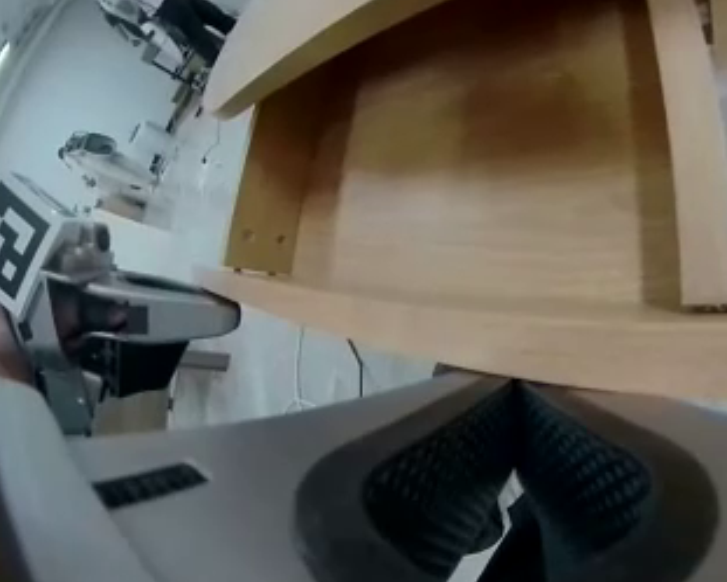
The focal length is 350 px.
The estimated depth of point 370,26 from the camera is 13.8 centimeters.
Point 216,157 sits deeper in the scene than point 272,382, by 123.1 centimeters.
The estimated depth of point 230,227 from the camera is 32.8 centimeters.
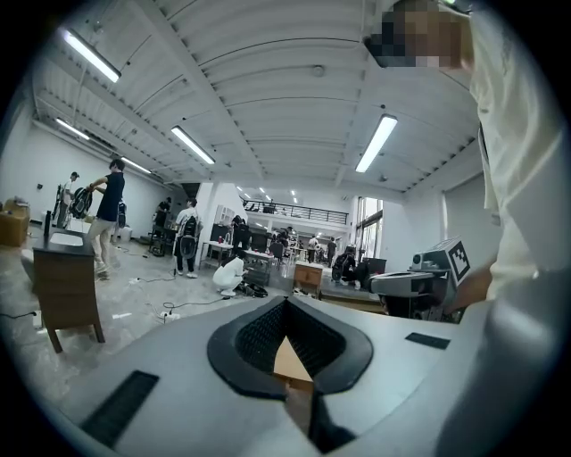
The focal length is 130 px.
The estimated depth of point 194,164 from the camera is 340.8 centimeters.
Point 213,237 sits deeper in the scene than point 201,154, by 168.9 centimeters.
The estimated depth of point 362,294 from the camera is 311.4 centimeters.
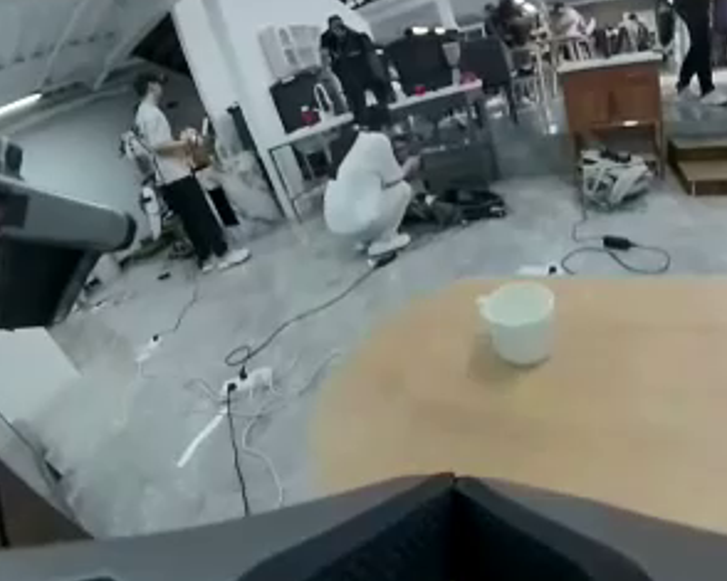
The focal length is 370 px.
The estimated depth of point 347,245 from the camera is 281.6 centimeters.
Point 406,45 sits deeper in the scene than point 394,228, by 72.3 centimeters.
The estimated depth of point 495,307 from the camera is 55.2 centimeters.
